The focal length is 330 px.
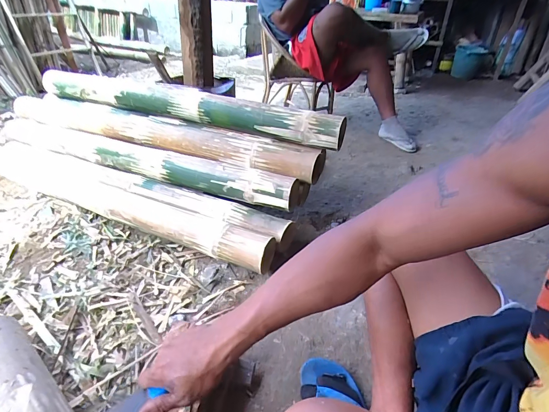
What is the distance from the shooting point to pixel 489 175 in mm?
247

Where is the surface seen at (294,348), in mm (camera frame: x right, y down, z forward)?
(43, 311, 714)

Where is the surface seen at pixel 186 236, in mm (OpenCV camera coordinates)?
(-253, 86, 940)

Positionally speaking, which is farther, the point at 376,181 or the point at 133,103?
the point at 376,181

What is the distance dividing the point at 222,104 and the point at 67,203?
68.7 centimetres

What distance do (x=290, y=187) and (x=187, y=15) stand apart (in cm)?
83.3

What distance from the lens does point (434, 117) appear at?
2491mm

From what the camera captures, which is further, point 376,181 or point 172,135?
point 376,181

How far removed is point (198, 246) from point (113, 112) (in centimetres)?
77.3

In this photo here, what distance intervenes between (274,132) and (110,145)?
2.162 ft

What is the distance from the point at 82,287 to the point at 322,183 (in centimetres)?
98.0

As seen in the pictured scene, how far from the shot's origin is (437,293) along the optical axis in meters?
0.502

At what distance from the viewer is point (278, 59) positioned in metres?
1.759

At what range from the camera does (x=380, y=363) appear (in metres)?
0.534

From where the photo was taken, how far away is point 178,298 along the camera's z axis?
0.871m

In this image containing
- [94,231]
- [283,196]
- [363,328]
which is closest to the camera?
[363,328]

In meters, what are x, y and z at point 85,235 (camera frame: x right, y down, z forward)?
(-0.624, 0.098, 1.079)

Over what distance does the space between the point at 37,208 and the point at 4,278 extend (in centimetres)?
36.7

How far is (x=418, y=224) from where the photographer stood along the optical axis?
30.5cm

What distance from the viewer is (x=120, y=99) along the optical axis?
1364mm

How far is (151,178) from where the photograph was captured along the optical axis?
46.24 inches

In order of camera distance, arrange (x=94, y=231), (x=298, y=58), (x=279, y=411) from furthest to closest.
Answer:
1. (x=298, y=58)
2. (x=94, y=231)
3. (x=279, y=411)

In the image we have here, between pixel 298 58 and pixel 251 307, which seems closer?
pixel 251 307
